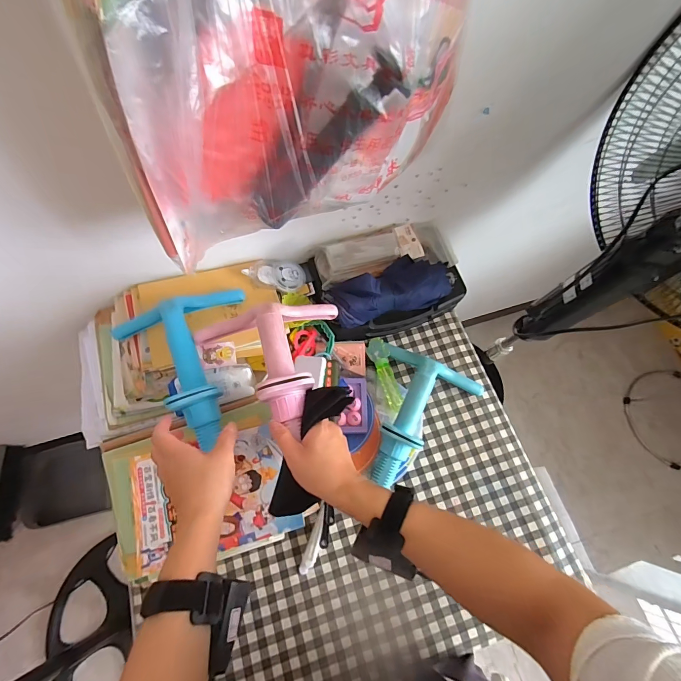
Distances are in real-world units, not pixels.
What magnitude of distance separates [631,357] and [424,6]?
5.423 ft

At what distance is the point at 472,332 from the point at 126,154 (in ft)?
4.541

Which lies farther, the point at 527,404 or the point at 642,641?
the point at 527,404

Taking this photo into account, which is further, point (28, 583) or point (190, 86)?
point (28, 583)

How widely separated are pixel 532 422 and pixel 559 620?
3.742ft

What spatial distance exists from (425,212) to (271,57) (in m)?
0.434

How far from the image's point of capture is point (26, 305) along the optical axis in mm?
1081

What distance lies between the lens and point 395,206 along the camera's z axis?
0.620 meters

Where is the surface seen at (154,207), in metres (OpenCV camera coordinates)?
(-0.164, -0.118, 0.315)

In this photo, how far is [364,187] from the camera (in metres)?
0.430

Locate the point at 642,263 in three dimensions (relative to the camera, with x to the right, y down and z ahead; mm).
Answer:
(428, -110, 506)

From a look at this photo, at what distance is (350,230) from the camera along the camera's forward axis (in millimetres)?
644

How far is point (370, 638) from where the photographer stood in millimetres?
510

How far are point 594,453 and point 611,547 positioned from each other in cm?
29.9

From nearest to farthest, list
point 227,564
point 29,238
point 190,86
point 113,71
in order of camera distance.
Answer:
point 113,71
point 190,86
point 227,564
point 29,238

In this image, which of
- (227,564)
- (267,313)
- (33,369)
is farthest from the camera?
(33,369)

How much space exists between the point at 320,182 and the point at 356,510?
33.8cm

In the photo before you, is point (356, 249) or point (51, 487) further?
point (51, 487)

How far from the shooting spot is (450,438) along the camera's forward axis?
2.013 ft

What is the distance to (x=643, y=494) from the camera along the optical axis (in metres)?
1.191

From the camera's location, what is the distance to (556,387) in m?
1.359

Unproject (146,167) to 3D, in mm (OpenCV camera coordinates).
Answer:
(-152, -136, 280)

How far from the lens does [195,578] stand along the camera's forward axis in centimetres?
30.0
